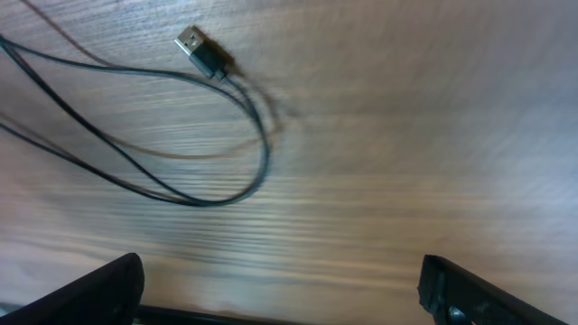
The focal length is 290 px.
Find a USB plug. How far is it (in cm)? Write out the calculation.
Position in the image: (201, 51)
Edges: (182, 32), (225, 75)
Apparent span = √((225 - 182)² + (75 - 32)²) = 61 px
Real span ≈ 3.6 cm
Distance from the camera = focal length · real span / apparent span = 290 · 3.6 / 61 = 17.1 cm
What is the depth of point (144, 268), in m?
0.347
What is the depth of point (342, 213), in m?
0.230
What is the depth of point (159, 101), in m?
0.208
